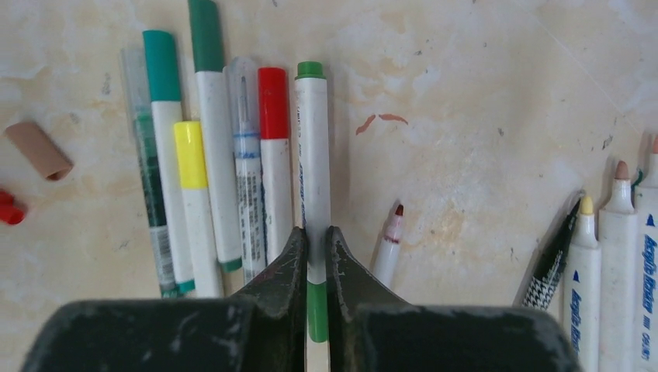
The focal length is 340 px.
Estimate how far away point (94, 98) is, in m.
0.163
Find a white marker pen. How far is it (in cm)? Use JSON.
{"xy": [581, 275], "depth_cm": 13.9}
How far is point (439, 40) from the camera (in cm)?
13.8
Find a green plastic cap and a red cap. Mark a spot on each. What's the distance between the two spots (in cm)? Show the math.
Green plastic cap: at (309, 69), depth ≈ 13.4 cm
Red cap: at (272, 89), depth ≈ 14.1 cm
Difference across the image ≈ 1.7 cm
Depth difference = 14.1 - 13.4 = 0.7 cm
Straight-line distance = √(difference across the image² + depth difference²) = √(1.7² + 0.7²) = 1.8 cm
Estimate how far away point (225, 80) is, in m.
0.147
